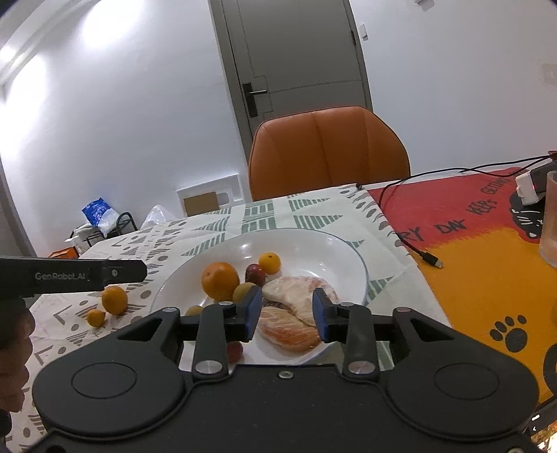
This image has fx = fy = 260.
**Question:** So how far away from us is the spot at (358, 57) in this picture?
**Answer:** Approx. 1.385 m.

**Question:** Give me the range from the camera to the spot at (119, 253).
**Answer:** Approx. 0.454 m.

**Question:** Give me the depth of the spot at (253, 99).
**Answer:** Approx. 1.503 m.

**Question:** Tell me if the spot at (274, 170) is farther away than the spot at (132, 49). Write 1 for yes and 0 for no.
**Answer:** 0

